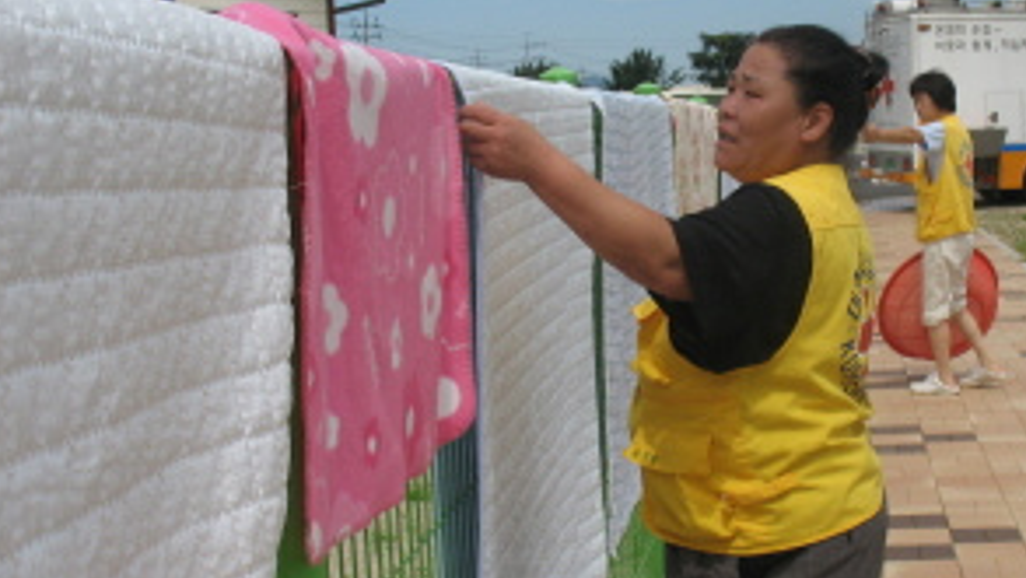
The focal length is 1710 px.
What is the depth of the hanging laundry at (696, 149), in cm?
557.4
